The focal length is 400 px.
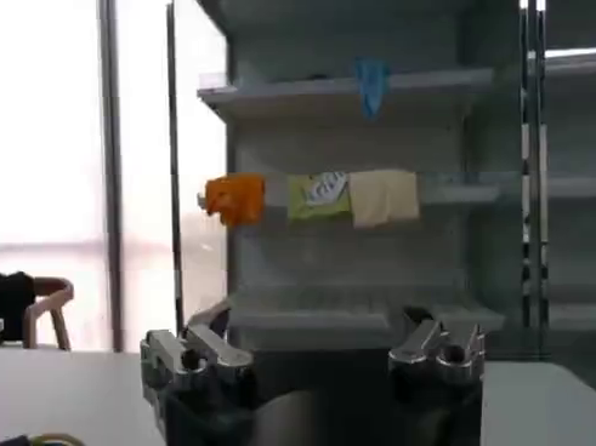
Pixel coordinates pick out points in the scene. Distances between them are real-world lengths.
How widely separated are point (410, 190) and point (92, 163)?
162.7cm

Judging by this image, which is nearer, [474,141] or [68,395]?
[68,395]

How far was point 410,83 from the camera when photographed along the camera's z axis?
3.892ft

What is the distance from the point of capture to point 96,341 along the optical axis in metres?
2.043

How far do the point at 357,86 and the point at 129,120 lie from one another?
1265 mm

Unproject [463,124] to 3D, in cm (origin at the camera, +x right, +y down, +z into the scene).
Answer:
(61.3, -36.7, 149.2)

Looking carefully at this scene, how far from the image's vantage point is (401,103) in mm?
1323

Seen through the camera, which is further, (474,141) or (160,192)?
(160,192)

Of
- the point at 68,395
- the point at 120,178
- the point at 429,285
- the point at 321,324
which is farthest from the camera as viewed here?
the point at 120,178

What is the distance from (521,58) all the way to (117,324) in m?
1.995

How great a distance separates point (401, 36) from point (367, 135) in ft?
1.316

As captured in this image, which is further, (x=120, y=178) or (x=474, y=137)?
(x=120, y=178)

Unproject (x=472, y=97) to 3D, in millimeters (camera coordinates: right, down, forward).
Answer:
(561, -403, 1290)

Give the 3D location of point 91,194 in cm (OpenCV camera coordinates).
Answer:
(-104.4, -14.4, 203.2)

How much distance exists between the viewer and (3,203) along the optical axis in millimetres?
2123

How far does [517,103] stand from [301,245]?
883 millimetres

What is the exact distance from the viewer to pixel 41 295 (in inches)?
75.26

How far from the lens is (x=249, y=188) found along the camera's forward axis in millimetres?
1231

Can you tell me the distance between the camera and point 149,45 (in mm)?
1945

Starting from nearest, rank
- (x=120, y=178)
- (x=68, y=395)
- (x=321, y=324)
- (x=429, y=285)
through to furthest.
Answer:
1. (x=68, y=395)
2. (x=321, y=324)
3. (x=429, y=285)
4. (x=120, y=178)

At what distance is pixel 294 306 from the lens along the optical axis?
4.262ft

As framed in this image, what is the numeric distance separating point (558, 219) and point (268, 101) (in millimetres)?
1115

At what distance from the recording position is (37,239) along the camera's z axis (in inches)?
82.42
